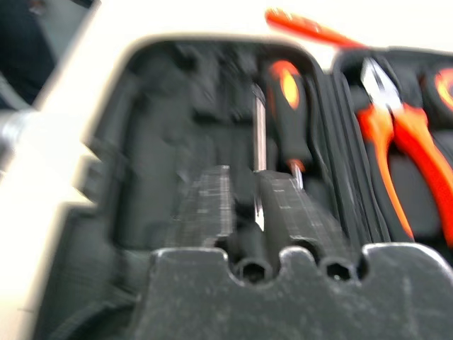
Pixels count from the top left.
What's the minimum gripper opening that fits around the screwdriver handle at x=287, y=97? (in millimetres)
22 millimetres
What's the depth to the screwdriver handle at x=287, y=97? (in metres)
0.18 metres
